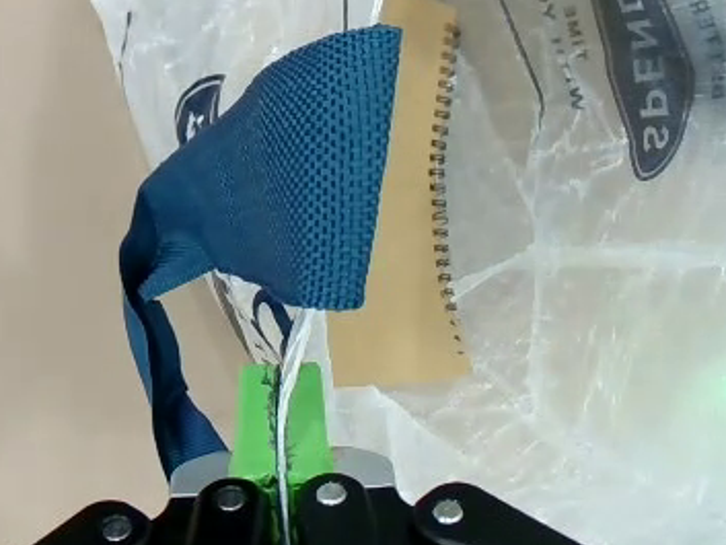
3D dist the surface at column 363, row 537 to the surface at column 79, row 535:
42 mm
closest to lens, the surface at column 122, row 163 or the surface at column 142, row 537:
the surface at column 142, row 537
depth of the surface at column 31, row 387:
356 mm
